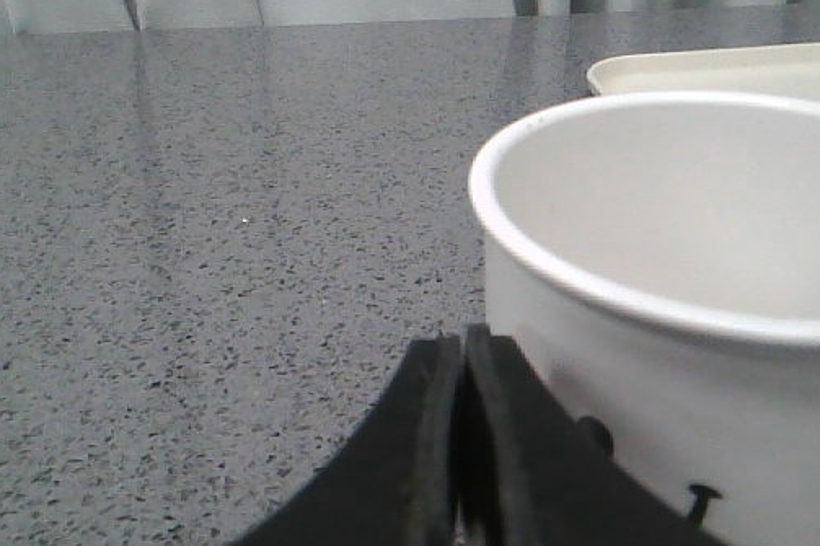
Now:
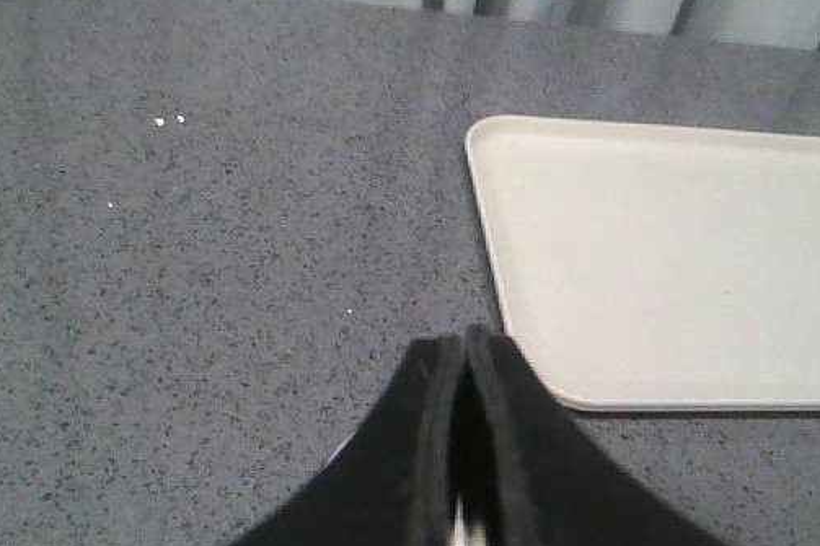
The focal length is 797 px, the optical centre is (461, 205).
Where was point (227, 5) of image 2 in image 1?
[323, 37]
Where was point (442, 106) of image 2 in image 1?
[555, 71]
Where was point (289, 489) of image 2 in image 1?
hidden
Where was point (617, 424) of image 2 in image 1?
out of view
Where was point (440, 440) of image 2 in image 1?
on the gripper
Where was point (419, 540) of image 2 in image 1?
on the gripper
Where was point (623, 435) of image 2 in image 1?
out of view
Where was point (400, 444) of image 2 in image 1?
on the gripper
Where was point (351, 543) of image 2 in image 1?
on the gripper
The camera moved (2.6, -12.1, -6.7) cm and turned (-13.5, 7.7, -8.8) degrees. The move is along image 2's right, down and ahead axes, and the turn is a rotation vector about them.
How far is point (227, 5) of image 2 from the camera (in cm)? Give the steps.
Match in image 1: (323, 37)
Lens distortion: small
Without the rotation = (323, 37) rotated by (13.5, -7.7, 8.8) degrees = (239, -214)
Disparity in y = -214 - 5 = -219 px
Pixels from centre = -214 - 205 = -419 px
Depth = (focal length * move down - pixels from centre * move ahead) / disparity = (797 * (-12.1) - (-419) * (-6.7)) / (-219) = (-9643.7 - 2807.3) / (-219) = -12451 / (-219) = 56.9 cm
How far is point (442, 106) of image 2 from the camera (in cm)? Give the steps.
Match in image 1: (555, 71)
Lens distortion: small
Without the rotation = (555, 71) rotated by (13.5, -7.7, 8.8) degrees = (486, -122)
Disparity in y = -122 - 106 = -228 px
Pixels from centre = -122 - 205 = -327 px
Depth = (focal length * move down - pixels from centre * move ahead) / disparity = (797 * (-12.1) - (-327) * (-6.7)) / (-228) = (-9643.7 - 2190.9) / (-228) = -11834.6 / (-228) = 51.9 cm
